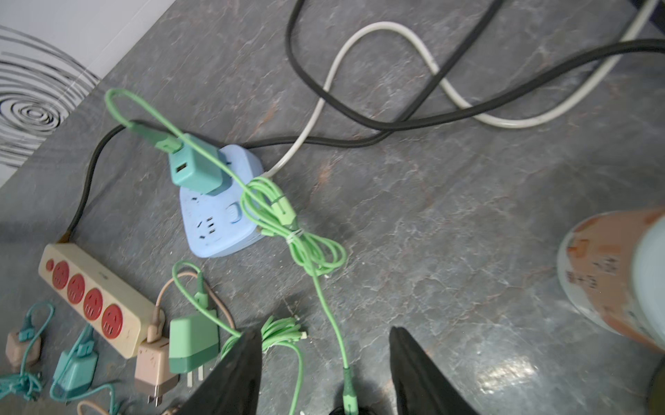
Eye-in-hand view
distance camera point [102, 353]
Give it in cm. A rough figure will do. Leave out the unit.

32

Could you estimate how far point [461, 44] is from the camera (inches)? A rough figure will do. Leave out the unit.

8

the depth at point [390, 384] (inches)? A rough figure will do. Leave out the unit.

8

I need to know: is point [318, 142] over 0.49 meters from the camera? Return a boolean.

False

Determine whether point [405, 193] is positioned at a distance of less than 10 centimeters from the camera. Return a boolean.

False

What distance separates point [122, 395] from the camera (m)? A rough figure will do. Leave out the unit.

0.30

